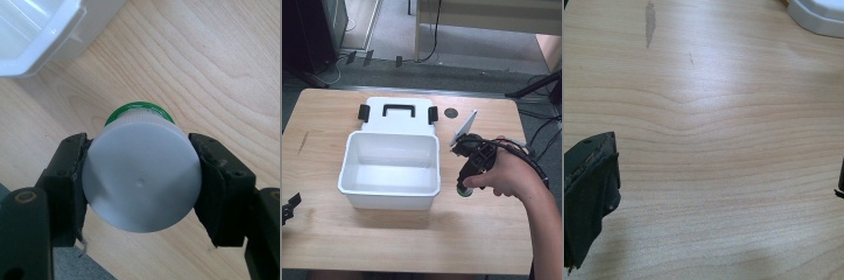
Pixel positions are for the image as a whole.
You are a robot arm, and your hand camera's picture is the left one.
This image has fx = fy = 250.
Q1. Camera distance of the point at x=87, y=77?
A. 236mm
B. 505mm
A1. A

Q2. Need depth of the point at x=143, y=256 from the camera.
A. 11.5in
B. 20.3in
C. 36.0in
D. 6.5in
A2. A

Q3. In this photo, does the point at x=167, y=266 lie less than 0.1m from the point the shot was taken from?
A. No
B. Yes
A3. A

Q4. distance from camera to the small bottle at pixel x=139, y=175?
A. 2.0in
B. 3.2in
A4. B

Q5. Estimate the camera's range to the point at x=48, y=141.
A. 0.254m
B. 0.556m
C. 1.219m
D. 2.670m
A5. A

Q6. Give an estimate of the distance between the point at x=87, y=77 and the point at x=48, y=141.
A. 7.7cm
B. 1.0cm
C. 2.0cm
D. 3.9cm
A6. A

